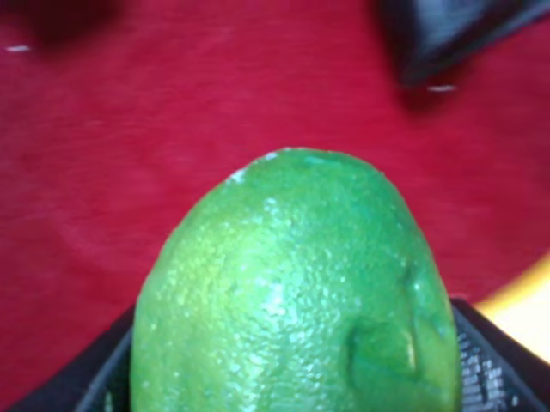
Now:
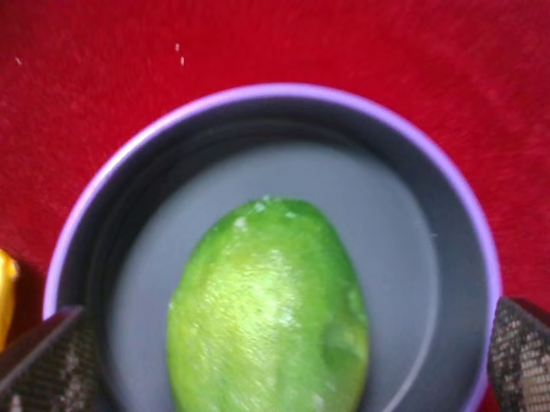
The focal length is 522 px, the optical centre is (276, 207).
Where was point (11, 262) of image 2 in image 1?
out of view
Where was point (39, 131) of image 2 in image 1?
out of view
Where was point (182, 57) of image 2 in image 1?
out of view
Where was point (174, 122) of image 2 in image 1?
out of view
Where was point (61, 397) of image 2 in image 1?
on the gripper
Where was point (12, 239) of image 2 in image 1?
out of view
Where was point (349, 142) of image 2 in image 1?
out of view
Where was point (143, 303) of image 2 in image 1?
out of view
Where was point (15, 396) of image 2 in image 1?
on the gripper
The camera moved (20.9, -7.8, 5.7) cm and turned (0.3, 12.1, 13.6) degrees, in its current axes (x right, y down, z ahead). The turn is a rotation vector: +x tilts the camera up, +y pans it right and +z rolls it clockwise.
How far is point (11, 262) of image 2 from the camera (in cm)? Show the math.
Match in image 1: out of view, so can't triangulate
Depth by eye ≈ 17.5 cm
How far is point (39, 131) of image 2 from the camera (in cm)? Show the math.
Match in image 1: out of view, so can't triangulate
Depth by eye ≈ 19.2 cm
